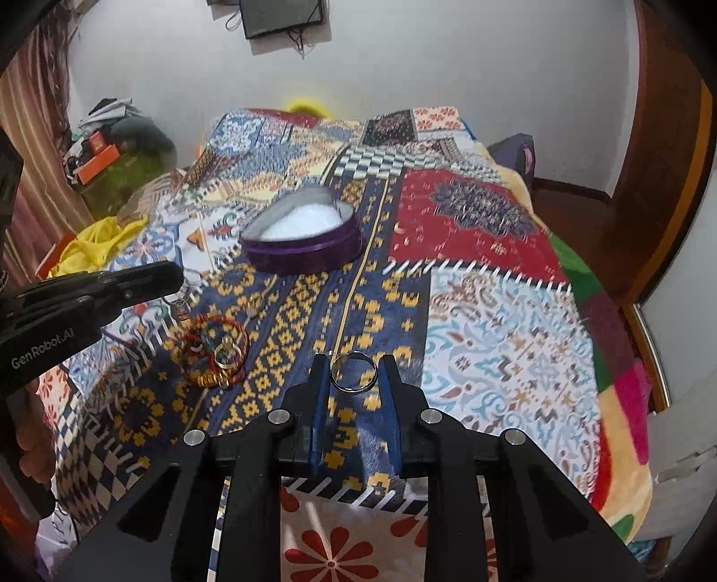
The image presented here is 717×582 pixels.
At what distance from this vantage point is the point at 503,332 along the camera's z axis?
0.476 feet

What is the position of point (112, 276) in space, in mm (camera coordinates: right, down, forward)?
(-120, -10, 102)

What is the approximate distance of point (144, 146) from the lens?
1.152 metres

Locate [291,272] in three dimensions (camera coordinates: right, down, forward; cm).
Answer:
(-4.5, -1.9, 21.6)

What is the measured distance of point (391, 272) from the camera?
20.1 centimetres

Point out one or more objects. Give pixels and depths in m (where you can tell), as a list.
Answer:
- silver ring (354, 370)
- yellow cloth (93, 246)
- patchwork bedspread (493, 314): 0.155 m

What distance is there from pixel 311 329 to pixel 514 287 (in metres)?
0.144

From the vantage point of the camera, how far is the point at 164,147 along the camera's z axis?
1.276 meters

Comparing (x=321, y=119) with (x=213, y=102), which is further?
(x=213, y=102)

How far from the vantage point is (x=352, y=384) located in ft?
0.477

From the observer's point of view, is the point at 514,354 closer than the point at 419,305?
Yes

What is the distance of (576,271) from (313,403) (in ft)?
0.799

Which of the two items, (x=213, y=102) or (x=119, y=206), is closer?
(x=119, y=206)

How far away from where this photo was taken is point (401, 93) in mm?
1092

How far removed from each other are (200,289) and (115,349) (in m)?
0.094

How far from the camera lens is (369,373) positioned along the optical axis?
14.8 centimetres

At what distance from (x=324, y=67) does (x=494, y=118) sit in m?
0.918

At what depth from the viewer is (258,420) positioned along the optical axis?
0.243 ft
